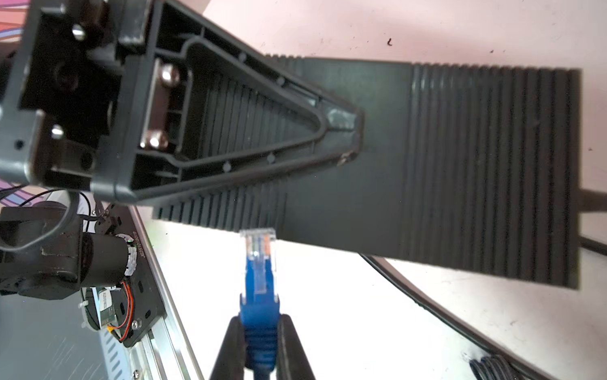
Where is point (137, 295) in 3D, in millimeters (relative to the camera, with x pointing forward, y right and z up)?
(322, -212, -126)

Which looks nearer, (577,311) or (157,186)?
(157,186)

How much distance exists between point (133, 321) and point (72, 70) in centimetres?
32.4

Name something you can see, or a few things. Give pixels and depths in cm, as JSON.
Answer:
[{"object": "plug", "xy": [258, 261], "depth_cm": 8.8}]

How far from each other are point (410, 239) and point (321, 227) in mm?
29

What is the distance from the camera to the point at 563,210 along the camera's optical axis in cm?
9.8

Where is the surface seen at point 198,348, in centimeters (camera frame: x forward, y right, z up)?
(28.5, -11.4, -15.9)

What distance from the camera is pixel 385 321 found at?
23.0 centimetres

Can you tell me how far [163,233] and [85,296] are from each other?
16.9cm

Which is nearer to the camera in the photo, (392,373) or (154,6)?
(154,6)

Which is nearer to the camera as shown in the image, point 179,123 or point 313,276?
point 179,123

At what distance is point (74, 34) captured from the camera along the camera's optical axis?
2.87 inches

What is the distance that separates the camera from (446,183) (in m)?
0.099

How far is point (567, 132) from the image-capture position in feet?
0.331

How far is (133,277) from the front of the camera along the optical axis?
33.2 cm

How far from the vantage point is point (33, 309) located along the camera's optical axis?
0.416m

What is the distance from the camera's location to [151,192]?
0.078 metres

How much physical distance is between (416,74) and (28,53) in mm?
121
